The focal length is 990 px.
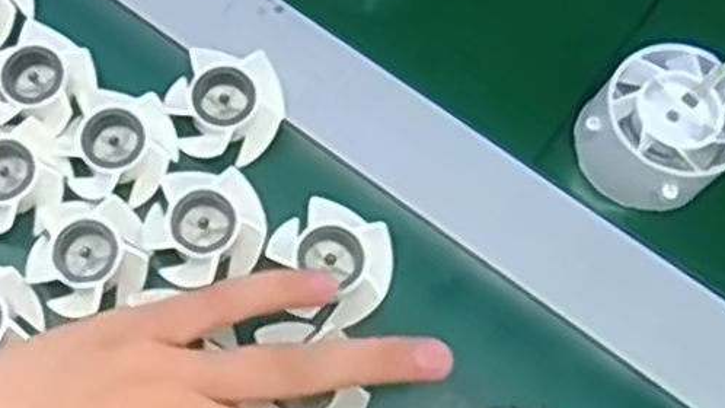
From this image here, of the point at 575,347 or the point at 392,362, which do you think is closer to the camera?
the point at 392,362

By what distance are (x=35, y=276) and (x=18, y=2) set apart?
108 mm

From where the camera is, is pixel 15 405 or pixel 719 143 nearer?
pixel 15 405

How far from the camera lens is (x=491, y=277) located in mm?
361

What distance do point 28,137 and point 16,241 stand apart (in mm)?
37

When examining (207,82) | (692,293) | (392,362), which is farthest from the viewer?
(692,293)

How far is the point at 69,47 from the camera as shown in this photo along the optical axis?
1.152ft

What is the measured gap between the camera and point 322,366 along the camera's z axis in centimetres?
30.7

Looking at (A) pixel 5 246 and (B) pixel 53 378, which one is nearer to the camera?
(B) pixel 53 378

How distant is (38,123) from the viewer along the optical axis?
345 millimetres

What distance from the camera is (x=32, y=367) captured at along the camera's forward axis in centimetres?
28.7

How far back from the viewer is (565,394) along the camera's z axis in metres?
0.353

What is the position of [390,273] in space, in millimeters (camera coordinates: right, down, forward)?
(9, 24, 348)

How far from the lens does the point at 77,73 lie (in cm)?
35.0

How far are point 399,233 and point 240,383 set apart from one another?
0.091 metres

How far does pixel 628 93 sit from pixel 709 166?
0.118ft

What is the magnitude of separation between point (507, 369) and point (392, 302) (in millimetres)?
45

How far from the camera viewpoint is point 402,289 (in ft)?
1.169

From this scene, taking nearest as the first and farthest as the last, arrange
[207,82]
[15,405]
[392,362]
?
[15,405]
[392,362]
[207,82]

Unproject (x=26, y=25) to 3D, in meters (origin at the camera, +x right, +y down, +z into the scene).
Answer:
(-0.122, -0.065, 0.348)

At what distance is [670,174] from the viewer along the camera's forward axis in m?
0.358

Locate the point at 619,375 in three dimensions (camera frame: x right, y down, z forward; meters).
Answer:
(0.085, 0.057, 0.352)
